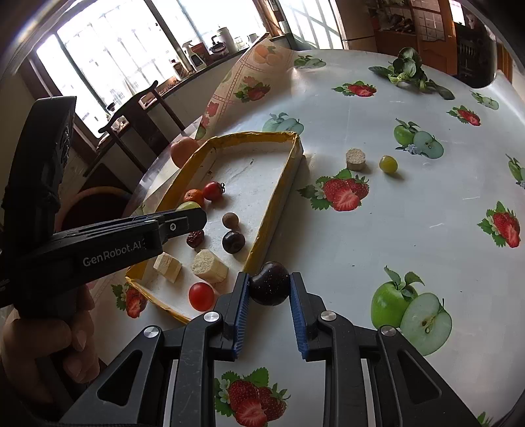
Operator: If the camera focused exactly on the beige foam chunk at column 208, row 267, would the dark cherry at column 270, row 285 be blurred because it lies in front of the focus or behind the focus? Answer in JSON.
Robot: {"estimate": "in front of the focus"}
Operator: If a lamp at the camera lit two equally pale objects, which would get less light, the dark cherry at column 270, row 285 or the beige foam chunk? Answer in JSON.
Robot: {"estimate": "the beige foam chunk"}
Operator: In a top-to-bottom list of what's in the photo, would the dark cherry at column 270, row 285 be placed ahead of the red tomato at column 214, row 190? Answer in JSON.
Robot: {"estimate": "no"}
